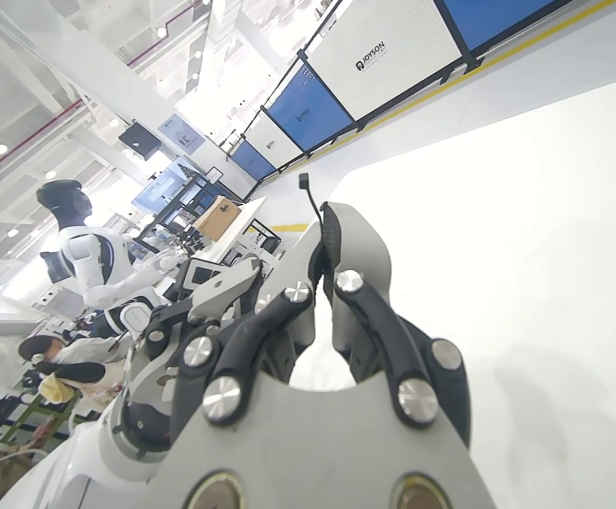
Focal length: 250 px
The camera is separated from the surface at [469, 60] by 169 cm.
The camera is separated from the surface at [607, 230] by 17 cm.
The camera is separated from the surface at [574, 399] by 15 cm.
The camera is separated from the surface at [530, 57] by 129 cm.
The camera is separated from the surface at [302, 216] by 277 cm.
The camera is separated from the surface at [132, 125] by 356 cm.
